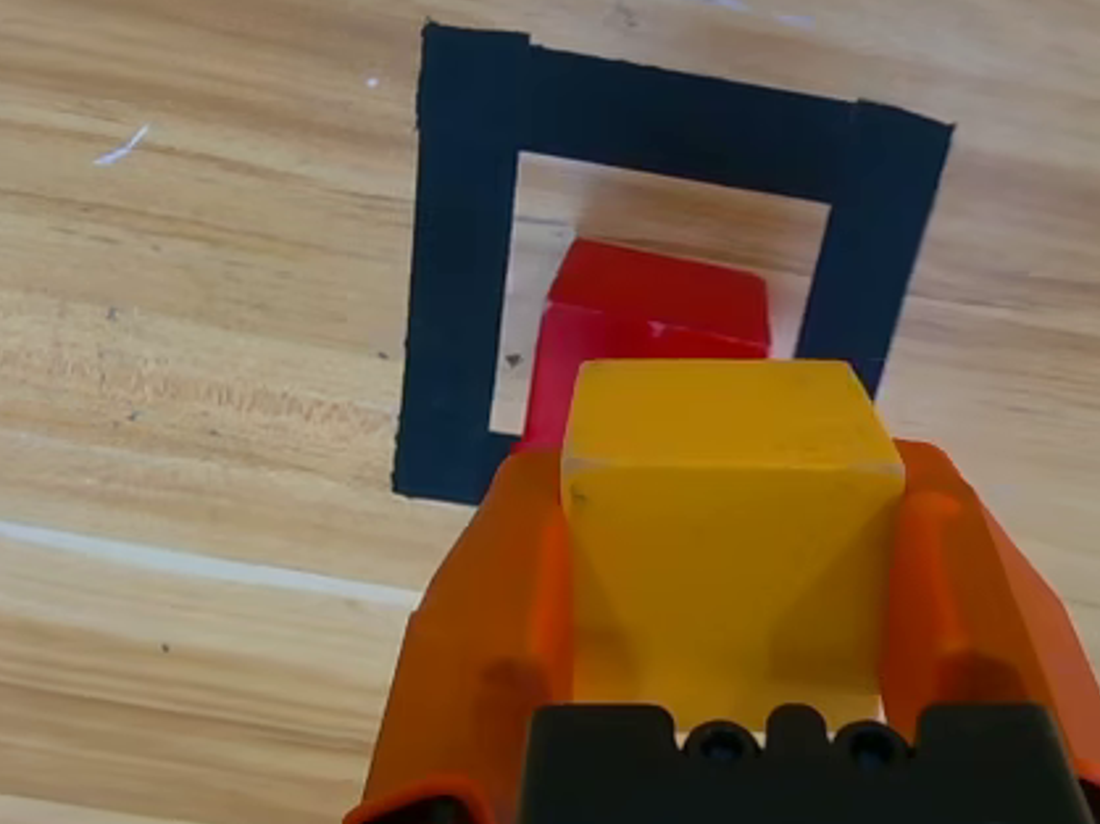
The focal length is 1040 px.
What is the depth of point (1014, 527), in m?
0.237
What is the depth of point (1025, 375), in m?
0.221
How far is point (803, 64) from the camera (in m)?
0.194
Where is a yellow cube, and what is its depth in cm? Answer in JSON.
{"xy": [727, 485], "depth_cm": 12.4}
